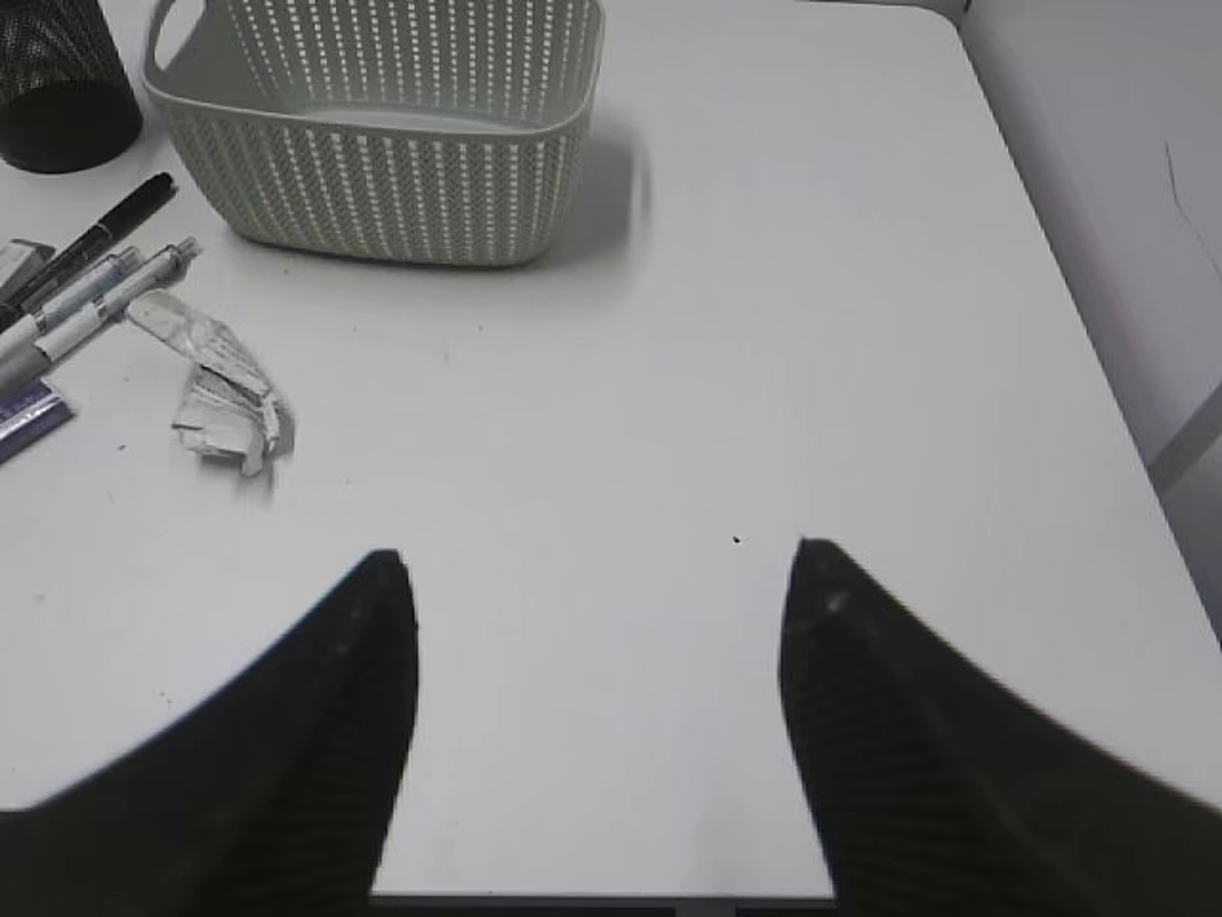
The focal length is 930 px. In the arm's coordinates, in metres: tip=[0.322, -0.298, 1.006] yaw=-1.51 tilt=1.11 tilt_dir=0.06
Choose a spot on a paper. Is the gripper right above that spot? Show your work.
Paper: pixel (216, 383)
Going straight down, the gripper lands: below the image
Offset right in the image ≈ -0.165 m
Offset up in the image ≈ 0.222 m
Image right, in the arm's axes = (cos(yaw), sin(yaw)) = (cos(-1.51), sin(-1.51)) = (0.061, -0.998)
Image up, in the arm's axes = (-sin(yaw), cos(yaw)) = (0.998, 0.061)
Move = offset right · image right + offset up · image up = -0.165 · (0.061, -0.998) + 0.222 · (0.998, 0.061) = (0.211, 0.178) m
New position = tip + move = (0.322, -0.298) + (0.211, 0.178) = (0.533, -0.120) m
Distance to move = √(0.211² + 0.178²) = 0.276 m
Lined up (within 0.02 m)? 0.276 ≥ 0.02, so no
